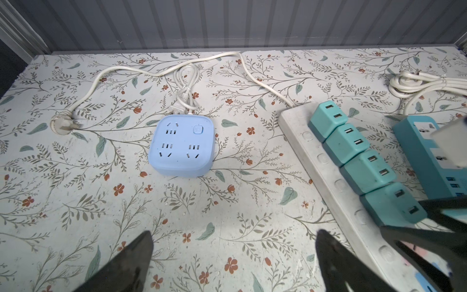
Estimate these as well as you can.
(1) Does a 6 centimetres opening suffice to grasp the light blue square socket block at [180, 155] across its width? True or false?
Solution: false
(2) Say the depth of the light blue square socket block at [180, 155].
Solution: roughly 25.0 centimetres
